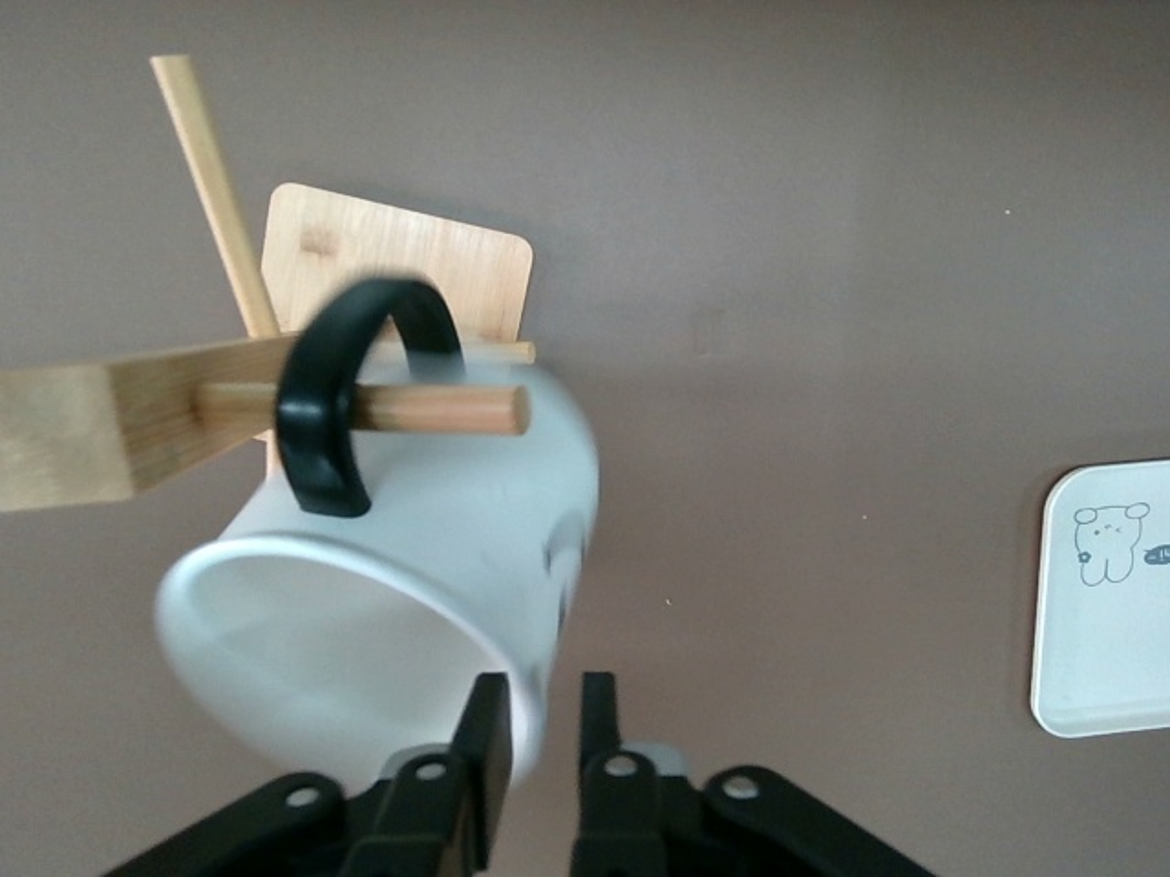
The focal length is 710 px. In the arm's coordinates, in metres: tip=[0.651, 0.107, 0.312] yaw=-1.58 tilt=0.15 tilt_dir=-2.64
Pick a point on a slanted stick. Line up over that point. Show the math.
Slanted stick: pixel (216, 190)
Going straight down, the gripper lands at: (546, 714)
Error right in the image ≈ -0.093 m
Error up in the image ≈ 0.128 m
Image right, in the arm's axes = (cos(yaw), sin(yaw)) = (cos(-1.58), sin(-1.58)) = (-0.009, -1.000)
Image up, in the arm's axes = (-sin(yaw), cos(yaw)) = (1.000, -0.009)
Move = error right × image right + error up × image up = -0.093 × (-0.009, -1.000) + 0.128 × (1.000, -0.009) = (0.129, 0.092) m
New position = tip + move = (0.651, 0.107) + (0.129, 0.092) = (0.780, 0.199) m
Length of the move = √(0.129² + 0.092²) = 0.158 m
Lined up before the move (within 0.02 m)? 0.158 ≥ 0.02, so no
